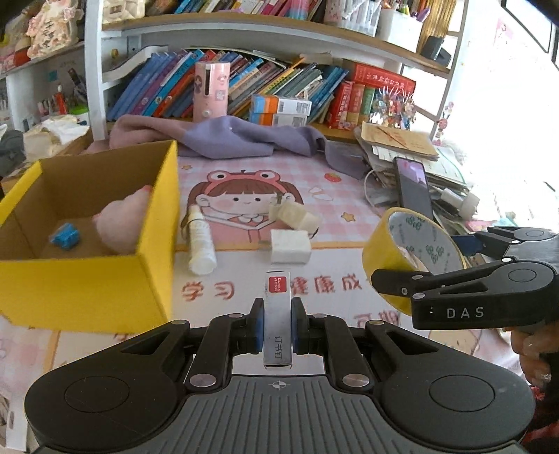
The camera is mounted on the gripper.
Of the pair the surface at (x=131, y=355) and the surface at (x=383, y=44), the one farther out is the surface at (x=383, y=44).
The picture puts the surface at (x=346, y=288) at a depth of 315mm.
The picture puts the surface at (x=375, y=193) at a depth of 479mm.
